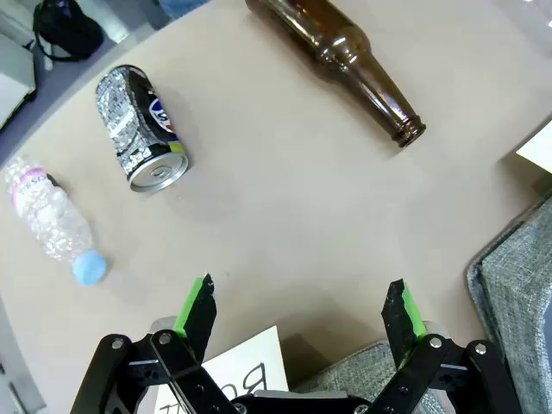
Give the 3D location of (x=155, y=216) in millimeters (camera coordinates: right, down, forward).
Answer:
(-113, -6, 262)

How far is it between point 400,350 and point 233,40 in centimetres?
28.8

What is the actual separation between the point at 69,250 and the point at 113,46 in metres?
1.333

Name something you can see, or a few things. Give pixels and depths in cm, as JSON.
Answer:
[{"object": "small plastic bottle", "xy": [52, 220], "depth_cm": 26.6}]

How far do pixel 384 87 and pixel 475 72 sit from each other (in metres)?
0.103

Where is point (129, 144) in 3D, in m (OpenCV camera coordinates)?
(-0.124, -0.064, 0.227)

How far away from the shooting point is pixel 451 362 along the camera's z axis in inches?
3.36

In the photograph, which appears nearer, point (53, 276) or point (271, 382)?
point (271, 382)

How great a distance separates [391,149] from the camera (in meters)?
0.232

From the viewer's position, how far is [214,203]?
25.2 cm

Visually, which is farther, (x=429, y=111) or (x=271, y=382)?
(x=429, y=111)

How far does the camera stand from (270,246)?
0.242 m

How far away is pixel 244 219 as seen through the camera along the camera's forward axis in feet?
0.808

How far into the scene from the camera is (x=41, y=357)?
281 mm

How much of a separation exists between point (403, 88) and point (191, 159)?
7.57 inches

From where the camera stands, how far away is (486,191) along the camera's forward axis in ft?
0.716

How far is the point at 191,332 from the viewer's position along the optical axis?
0.106 m
